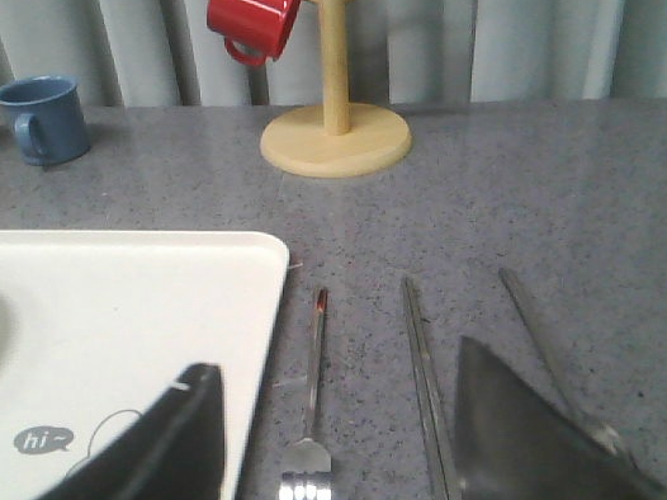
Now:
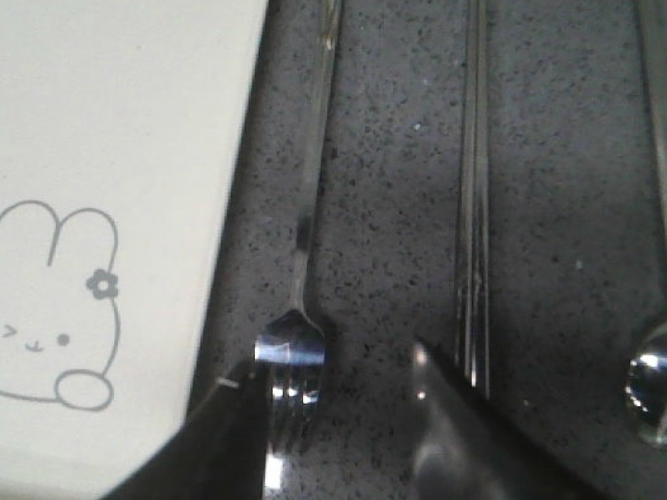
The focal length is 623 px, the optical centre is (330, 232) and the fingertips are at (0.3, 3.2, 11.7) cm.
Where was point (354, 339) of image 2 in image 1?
[354, 469]
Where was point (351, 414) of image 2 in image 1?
out of view
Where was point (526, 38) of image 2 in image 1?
[441, 299]
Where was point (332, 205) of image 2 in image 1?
[330, 391]
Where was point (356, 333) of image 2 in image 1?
[355, 464]
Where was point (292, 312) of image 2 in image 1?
[306, 442]
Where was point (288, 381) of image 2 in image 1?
[306, 486]
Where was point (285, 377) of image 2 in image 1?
[303, 481]
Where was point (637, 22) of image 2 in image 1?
[506, 285]
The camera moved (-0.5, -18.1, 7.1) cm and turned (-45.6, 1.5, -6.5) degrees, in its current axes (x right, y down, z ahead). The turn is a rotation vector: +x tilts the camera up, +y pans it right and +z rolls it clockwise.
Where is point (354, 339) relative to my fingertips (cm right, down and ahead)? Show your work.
Match in image 1: (354, 469)
Lens distortion: small
With the camera's turn undone = (354, 469) rotated by (45.6, -1.5, 6.5) degrees = (340, -54)
Disparity in y = -54 - 339 = -393 px
Pixels from centre = -54 - 232 = -286 px
Depth = (focal length * move down - pixels from centre * move ahead) / disparity = (623 * (-18.1) - (-286) * 7.1) / (-393) = (-11276.3 - (-2030.6)) / (-393) = -9245.7 / (-393) = 23.5 cm
Right of the camera = (x - centre x) * depth / focal length = (354 - 330) * 23.5 / 623 = 0.9 cm
Down from the camera = (y - centre y) * depth / focal length = (339 - 232) * 23.5 / 623 = 4.0 cm
Offset = (right, down, depth) - fingertips = (0.9, 4.0, 23.5) - (0.3, 3.2, 11.7) = (0.6, 0.8, 11.8) cm
Between the fingers? no
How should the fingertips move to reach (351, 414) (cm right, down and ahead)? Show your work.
Match in image 1: out of view, so can't triangulate
Depth ≈ 22.9 cm
Right of the camera = (x - centre x) * depth / focal length = (351 - 330) * 22.9 / 623 = 0.8 cm
Down from the camera = (y - centre y) * depth / focal length = (414 - 232) * 22.9 / 623 = 6.7 cm
Offset = (right, down, depth) - fingertips = (0.8, 6.7, 22.9) - (0.3, 3.2, 11.7) = (0.5, 3.5, 11.2) cm
Between the fingers? no
